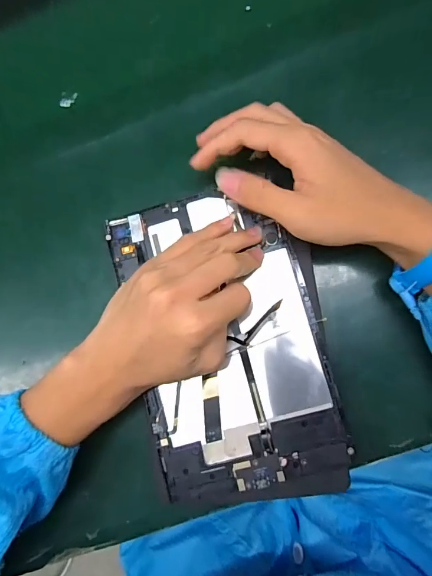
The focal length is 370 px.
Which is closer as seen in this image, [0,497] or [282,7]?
[0,497]

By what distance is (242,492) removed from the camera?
0.939 feet

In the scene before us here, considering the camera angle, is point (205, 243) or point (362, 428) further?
point (362, 428)

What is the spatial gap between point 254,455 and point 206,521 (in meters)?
0.263

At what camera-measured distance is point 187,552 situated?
454mm

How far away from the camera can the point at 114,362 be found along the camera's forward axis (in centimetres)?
26.4

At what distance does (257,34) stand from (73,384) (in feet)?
1.161

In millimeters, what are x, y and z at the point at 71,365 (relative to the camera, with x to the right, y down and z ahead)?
(-104, 56, 267)

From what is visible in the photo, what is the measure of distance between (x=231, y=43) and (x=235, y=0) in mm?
42

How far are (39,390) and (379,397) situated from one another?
270 mm

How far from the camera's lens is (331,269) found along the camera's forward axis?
12.64 inches

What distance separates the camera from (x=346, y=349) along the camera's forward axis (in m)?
0.319

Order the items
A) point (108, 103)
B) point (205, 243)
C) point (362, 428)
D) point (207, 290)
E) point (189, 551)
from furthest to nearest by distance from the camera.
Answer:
point (189, 551) > point (108, 103) > point (362, 428) > point (205, 243) > point (207, 290)

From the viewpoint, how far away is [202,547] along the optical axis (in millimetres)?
457

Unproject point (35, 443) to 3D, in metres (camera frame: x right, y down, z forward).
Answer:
(-0.127, 0.110, 0.262)

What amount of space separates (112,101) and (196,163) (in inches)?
4.85

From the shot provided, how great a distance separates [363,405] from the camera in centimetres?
31.2

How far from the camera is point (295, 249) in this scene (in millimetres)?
304

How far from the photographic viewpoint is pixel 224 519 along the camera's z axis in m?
0.476

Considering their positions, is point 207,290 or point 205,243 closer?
point 207,290

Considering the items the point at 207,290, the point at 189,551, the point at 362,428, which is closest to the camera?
the point at 207,290

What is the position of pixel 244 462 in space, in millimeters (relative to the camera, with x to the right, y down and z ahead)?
(22, 136, 290)

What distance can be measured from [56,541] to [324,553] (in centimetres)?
27.1
